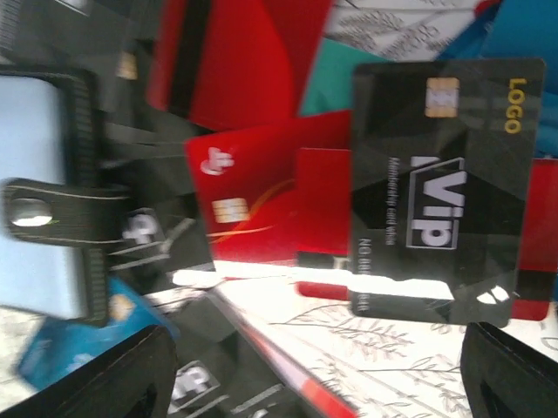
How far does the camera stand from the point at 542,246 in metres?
0.109

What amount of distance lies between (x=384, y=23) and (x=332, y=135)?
0.037 m

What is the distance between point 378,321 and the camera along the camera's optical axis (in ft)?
0.457

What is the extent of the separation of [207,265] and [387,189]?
7.7 cm

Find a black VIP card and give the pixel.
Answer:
(445, 192)

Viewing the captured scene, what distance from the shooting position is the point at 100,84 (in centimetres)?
14.2

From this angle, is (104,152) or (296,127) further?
(104,152)

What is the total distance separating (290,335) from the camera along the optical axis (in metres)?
0.150

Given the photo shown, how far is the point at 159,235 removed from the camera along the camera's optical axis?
0.502ft

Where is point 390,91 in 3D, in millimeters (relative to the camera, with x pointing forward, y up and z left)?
(110, 35, -34)

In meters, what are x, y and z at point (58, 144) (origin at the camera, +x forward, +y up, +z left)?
(0.145, 0.023, 0.080)

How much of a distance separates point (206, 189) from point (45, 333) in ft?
0.371

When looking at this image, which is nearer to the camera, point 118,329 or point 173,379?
point 173,379

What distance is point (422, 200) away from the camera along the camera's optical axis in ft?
0.379

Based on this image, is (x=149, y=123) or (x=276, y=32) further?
(x=149, y=123)

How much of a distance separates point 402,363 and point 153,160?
0.402 feet

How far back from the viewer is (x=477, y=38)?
106mm

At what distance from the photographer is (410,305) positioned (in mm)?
126
